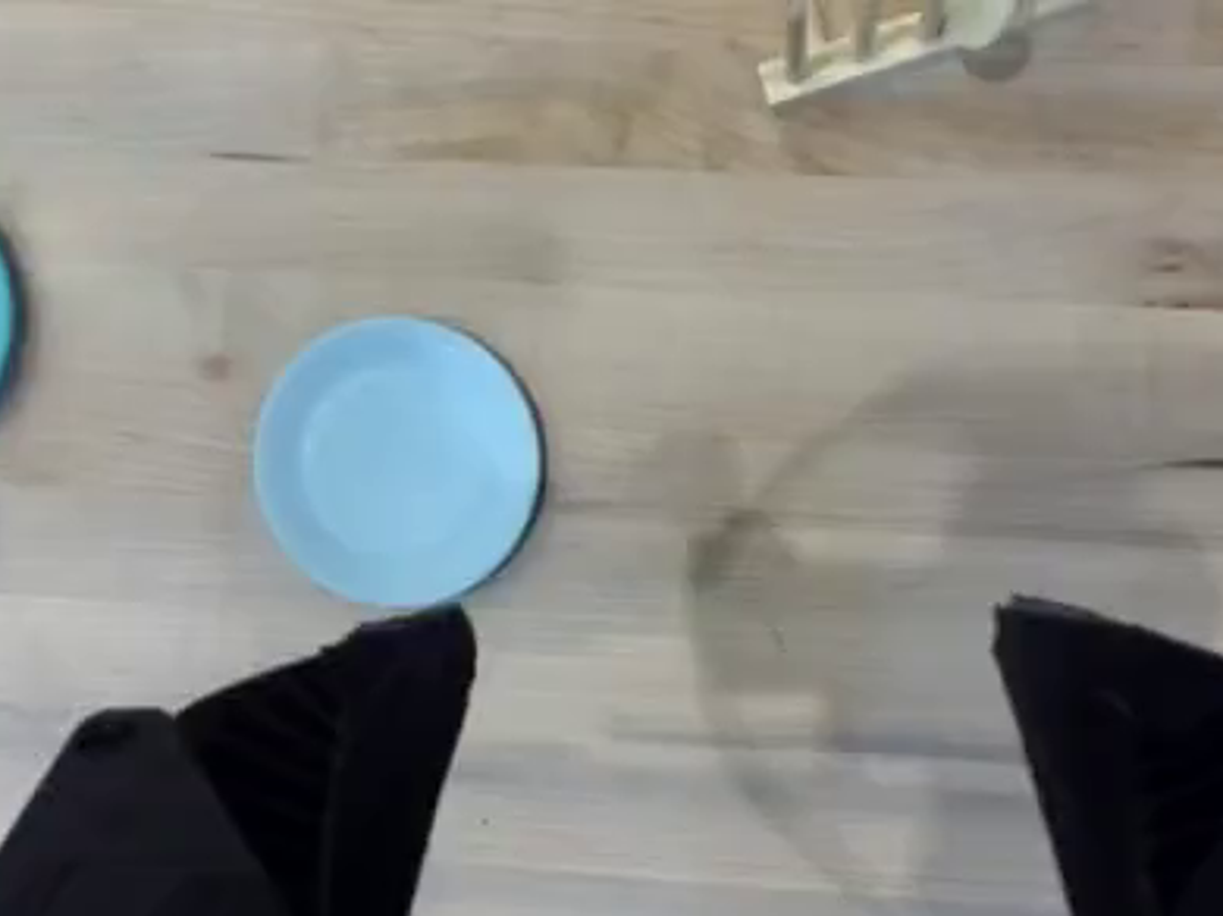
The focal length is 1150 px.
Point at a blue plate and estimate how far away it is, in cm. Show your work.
Position in the image: (393, 443)
Opposite edges: (255, 462), (540, 462)
Apparent size = 540 - 255 = 285 px
Physical size ~ 11.6 cm
Depth = focal length * physical size / apparent size = 1150 * 11.6 / 285 = 46.8 cm
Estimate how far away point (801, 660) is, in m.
0.454
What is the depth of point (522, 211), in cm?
45.0
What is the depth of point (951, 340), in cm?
44.2
